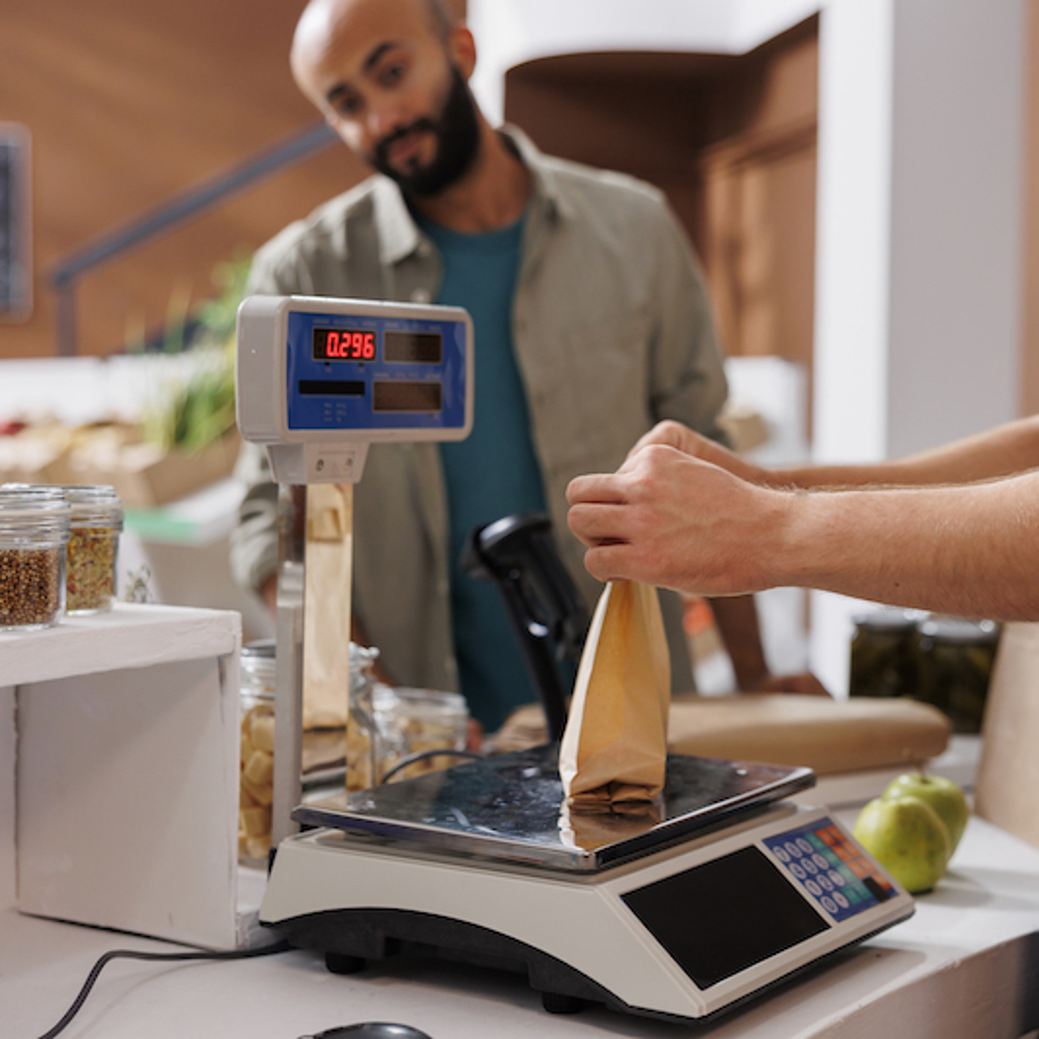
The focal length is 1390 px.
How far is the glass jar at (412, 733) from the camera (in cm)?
129.5
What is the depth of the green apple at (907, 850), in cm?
113.9
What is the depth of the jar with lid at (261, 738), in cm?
107.5
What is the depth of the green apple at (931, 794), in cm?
119.9
